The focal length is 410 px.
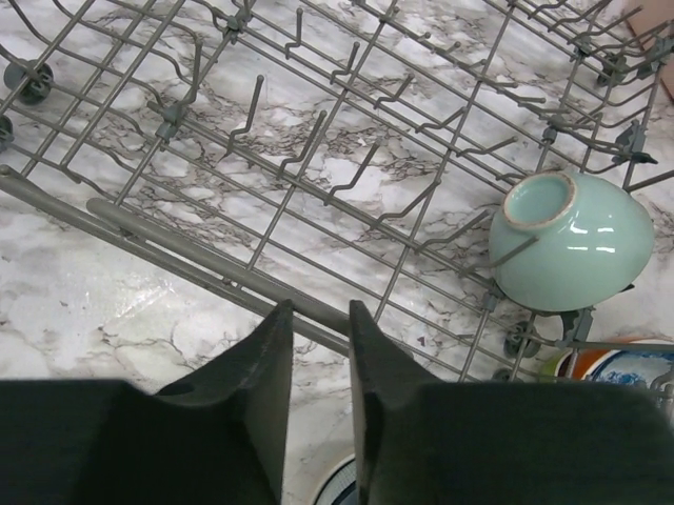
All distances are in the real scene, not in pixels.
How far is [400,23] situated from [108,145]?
316 mm

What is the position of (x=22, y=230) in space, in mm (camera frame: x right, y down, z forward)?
(-247, -21, 317)

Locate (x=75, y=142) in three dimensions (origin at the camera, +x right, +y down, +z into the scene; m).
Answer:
(-0.210, -0.091, 0.324)

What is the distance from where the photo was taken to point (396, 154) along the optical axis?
1.334 feet

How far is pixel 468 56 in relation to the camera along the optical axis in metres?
0.450

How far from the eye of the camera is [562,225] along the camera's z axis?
0.280 metres

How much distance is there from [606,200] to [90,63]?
0.428 meters

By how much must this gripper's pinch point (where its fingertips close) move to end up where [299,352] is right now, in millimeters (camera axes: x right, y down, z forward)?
(-28, 62, 200)

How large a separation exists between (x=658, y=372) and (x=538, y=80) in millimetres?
327

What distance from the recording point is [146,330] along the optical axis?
32.5 centimetres

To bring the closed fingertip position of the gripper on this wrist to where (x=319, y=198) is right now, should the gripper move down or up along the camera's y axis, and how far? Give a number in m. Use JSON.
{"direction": "up", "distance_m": 0.073}

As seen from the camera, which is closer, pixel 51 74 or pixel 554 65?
pixel 51 74

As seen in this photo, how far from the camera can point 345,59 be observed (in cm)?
41.3

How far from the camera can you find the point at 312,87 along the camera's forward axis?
39.8 cm

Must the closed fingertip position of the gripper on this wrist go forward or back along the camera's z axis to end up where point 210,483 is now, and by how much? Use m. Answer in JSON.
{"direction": "back", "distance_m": 0.089}

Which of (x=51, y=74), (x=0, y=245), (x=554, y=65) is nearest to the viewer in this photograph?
(x=0, y=245)

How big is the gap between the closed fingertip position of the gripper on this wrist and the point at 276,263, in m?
0.216

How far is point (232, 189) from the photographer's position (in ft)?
1.187

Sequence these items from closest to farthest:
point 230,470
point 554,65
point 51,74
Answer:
point 230,470
point 51,74
point 554,65

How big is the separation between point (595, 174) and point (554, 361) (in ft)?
0.724

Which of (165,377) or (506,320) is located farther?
(506,320)

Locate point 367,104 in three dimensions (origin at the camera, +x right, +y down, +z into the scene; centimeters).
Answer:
(2.6, -15.2, 40.9)

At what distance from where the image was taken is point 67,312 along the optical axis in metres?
0.314

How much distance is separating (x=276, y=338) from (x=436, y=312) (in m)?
0.301

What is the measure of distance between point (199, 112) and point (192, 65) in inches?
1.84

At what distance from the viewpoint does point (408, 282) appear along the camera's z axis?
15.13 inches
